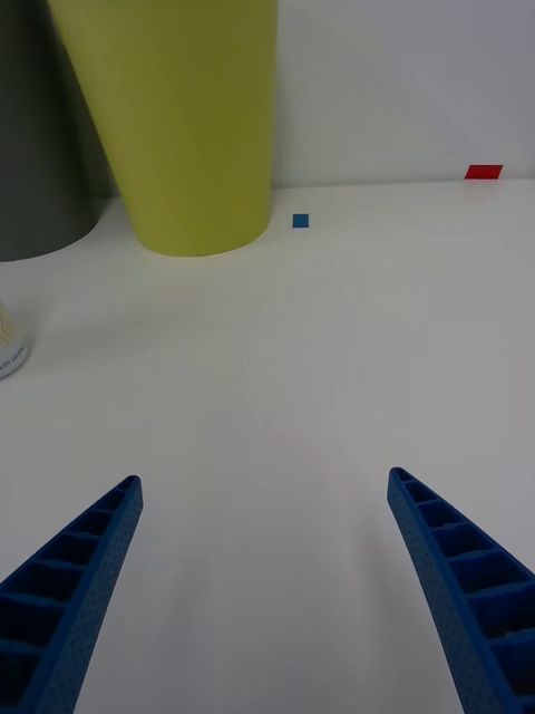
Which lies at a shorter distance from the camera: pixel <495, 299> or pixel <65, 115>? pixel <495, 299>
How much more depth does pixel <259, 250> have than pixel <241, 307>? 7.8cm
Which lies at the greater depth: pixel <31, 100> or pixel <73, 107>? pixel <73, 107>
How far off is pixel <46, 118> from whoever took this picture? 42.2cm
Find the real distance, not the image one, between pixel <46, 118> and pixel <65, 115>. 3.2cm
Distance, pixel <31, 100> to pixel <495, 299>? 46.1cm
From pixel <241, 307>, how far is pixel <259, 250>? 10.7cm
